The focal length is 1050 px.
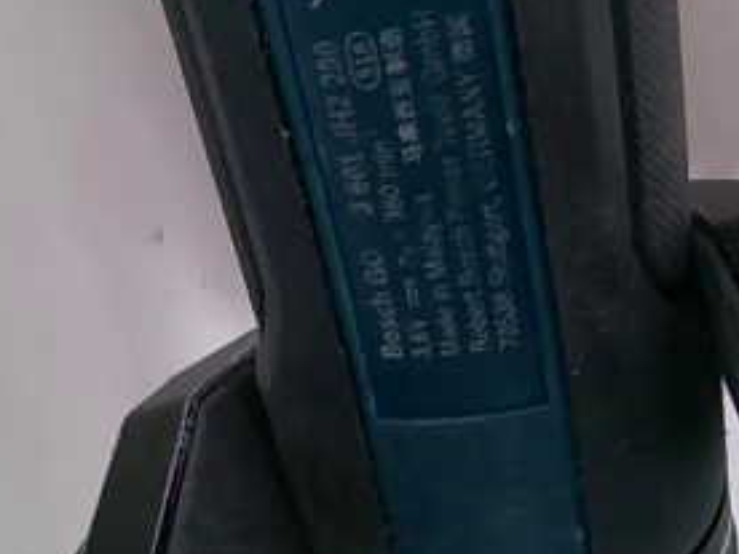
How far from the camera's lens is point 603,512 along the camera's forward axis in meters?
0.08

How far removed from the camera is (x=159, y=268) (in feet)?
0.35

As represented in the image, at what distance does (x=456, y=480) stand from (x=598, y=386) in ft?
0.04

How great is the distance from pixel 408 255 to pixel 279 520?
0.03 m

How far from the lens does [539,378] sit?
3.03 inches

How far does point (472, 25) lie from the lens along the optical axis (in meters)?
0.07

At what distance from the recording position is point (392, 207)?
0.07 meters

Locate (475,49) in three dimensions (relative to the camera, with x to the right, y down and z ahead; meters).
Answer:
(0.007, -0.014, 0.066)

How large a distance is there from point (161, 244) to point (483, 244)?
0.04 m

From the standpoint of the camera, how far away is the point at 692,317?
0.08 metres

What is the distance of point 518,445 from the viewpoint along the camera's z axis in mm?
80

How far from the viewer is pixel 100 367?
0.12 m

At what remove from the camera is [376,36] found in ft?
0.21

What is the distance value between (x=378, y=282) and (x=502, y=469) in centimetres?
1.9

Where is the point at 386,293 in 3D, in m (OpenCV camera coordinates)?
(0.001, 0.001, 0.073)

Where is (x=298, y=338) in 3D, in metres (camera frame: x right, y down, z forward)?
(-0.005, 0.005, 0.077)

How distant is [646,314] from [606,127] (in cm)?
1.6

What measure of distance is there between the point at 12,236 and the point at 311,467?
0.147ft
